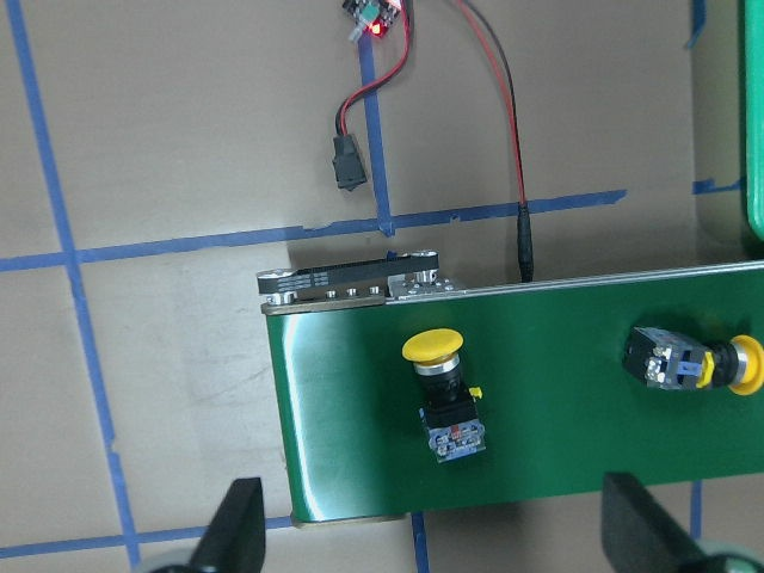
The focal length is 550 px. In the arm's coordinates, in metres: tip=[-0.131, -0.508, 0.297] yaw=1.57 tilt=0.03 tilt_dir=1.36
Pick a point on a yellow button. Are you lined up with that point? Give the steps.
Yellow button: pixel (431, 345)
Going straight down, the gripper lands at: (397, 339)
Offset right in the image ≈ 0.022 m
Offset up in the image ≈ -0.003 m
Image right, in the arm's axes = (cos(yaw), sin(yaw)) = (cos(1.57), sin(1.57)) = (0.001, 1.000)
Image up, in the arm's axes = (-sin(yaw), cos(yaw)) = (-1.000, 0.001)
Move = offset right × image right + offset up × image up = 0.022 × (0.001, 1.000) + (-0.003) × (-1.000, 0.001) = (0.003, 0.022) m
Goal = tip + move = (-0.131, -0.508) + (0.003, 0.022) = (-0.128, -0.486) m
Distance to move = √(0.003² + 0.022²) = 0.022 m
Lined up (within 0.02 m)? 0.022 ≥ 0.02, so no
